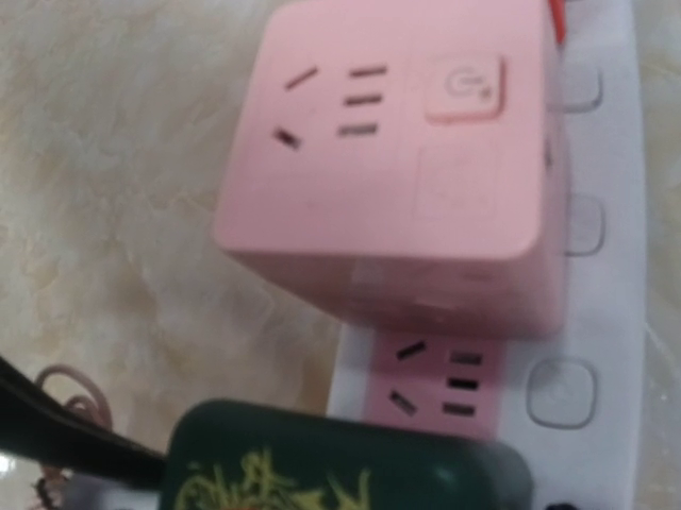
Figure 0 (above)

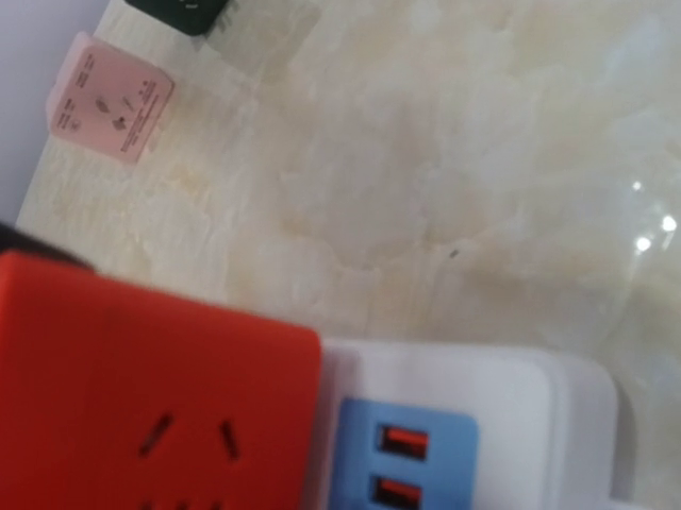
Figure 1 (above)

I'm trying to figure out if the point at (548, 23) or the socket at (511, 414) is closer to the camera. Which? The socket at (511, 414).
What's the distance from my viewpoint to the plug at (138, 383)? About 7.5 cm.
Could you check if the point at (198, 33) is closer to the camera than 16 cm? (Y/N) N.
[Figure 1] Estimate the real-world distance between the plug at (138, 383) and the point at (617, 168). About 10.3 cm.
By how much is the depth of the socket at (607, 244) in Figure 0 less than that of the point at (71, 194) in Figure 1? 31.4 cm.
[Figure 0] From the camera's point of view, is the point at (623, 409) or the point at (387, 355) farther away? The point at (387, 355).
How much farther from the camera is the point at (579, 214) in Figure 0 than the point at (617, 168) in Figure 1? 2.1 cm.
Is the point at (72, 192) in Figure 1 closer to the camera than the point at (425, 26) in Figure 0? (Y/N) N.
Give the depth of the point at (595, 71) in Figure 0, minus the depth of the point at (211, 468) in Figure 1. 5.9 cm.
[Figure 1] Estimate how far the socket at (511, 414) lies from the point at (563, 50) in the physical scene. About 9.4 cm.
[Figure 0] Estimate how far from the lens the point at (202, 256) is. About 21.6 cm.
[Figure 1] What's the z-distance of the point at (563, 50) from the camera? About 12.7 cm.
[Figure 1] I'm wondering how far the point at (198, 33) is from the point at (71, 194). About 21.4 cm.
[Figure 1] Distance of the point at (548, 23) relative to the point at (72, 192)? About 41.6 cm.
